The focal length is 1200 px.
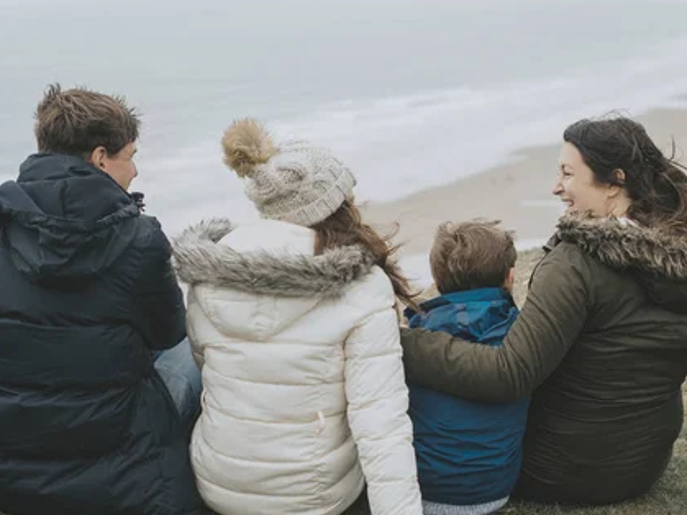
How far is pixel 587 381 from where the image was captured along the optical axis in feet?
12.6

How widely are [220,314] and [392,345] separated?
1.72 feet

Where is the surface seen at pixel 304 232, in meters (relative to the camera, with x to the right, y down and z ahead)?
(-0.12, -0.08, 3.63)

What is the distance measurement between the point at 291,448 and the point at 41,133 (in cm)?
127

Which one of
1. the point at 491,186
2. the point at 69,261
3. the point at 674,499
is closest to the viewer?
the point at 69,261

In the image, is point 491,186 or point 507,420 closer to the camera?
point 507,420

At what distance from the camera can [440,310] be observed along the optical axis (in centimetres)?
382

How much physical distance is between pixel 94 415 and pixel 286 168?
96cm

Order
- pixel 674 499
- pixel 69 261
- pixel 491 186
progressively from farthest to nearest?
pixel 491 186 > pixel 674 499 > pixel 69 261

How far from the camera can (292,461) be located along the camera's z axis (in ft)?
12.0

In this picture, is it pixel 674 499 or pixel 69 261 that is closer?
pixel 69 261

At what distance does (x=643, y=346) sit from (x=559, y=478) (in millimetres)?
550

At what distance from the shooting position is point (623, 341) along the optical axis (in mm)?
3763

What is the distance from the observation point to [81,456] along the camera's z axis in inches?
147

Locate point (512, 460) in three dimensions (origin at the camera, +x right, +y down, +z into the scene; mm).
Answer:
(553, 663, 3921)

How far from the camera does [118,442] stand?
3739mm

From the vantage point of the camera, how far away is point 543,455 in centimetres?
399

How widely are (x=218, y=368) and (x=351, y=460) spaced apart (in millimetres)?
505

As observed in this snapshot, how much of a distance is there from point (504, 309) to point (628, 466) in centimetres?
70

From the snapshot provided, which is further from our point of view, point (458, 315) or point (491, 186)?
point (491, 186)

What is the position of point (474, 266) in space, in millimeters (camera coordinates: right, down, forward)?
(413, 29, 3788)

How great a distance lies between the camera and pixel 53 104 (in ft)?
12.6

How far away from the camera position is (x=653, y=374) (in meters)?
3.84
